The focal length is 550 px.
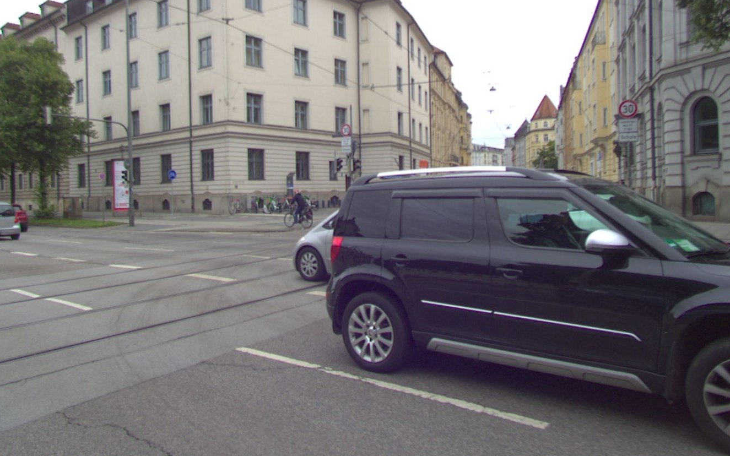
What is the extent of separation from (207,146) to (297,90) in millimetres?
8883

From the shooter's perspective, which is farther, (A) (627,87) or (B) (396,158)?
(B) (396,158)

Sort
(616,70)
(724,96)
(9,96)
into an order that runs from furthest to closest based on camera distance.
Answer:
(616,70) → (9,96) → (724,96)

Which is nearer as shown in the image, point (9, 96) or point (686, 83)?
point (686, 83)

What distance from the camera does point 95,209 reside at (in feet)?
166

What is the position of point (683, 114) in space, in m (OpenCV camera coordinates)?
(12.92, -4.51, 22.98)

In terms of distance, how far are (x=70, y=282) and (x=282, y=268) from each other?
4245 mm

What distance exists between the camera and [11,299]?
8644mm

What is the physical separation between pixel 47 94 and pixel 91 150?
15.7 metres

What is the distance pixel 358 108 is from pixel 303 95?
6977 millimetres

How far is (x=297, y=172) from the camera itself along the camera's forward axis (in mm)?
44168

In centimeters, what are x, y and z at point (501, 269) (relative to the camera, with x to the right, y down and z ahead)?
(94, 27, 388)

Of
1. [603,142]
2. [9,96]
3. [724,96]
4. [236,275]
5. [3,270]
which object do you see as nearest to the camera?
[236,275]

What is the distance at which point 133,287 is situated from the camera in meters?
9.84

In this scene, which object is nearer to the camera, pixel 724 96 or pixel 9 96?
pixel 724 96

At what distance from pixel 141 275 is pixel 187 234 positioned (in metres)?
16.7

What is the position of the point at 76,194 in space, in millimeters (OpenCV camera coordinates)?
(-28899, -3242, 53287)

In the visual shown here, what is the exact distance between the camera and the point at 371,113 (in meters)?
49.3

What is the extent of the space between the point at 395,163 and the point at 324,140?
7.75 metres

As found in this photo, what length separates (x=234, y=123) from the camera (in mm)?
38813

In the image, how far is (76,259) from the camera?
15.8 meters

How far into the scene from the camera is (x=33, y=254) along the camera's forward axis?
17192 millimetres

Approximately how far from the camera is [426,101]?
6579cm
